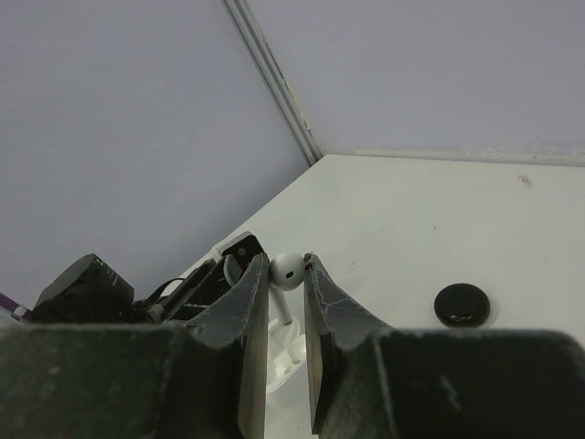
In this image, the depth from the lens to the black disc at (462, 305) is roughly 330 millimeters.
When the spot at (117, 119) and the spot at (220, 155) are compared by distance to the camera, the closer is the spot at (117, 119).
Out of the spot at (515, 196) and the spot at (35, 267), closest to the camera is the spot at (515, 196).
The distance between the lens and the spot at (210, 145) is 729 millimeters.
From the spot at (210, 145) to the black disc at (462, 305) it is 564 millimeters.
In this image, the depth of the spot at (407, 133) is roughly 606 millimeters.
